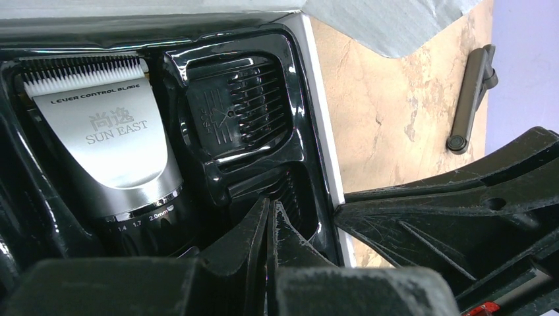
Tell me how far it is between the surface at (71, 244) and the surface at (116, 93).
Around 5.5 cm.
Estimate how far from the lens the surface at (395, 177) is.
Around 33.8 cm.
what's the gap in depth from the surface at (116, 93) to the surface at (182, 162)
Around 2.0 cm.
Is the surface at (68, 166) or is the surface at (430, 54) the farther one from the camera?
The surface at (430, 54).
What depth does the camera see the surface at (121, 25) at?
Around 10.0 cm.
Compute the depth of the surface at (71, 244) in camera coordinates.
Around 9.6 cm.
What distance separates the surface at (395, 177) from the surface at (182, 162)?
Around 28.0 cm.
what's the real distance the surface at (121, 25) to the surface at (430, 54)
Around 39.4 cm.
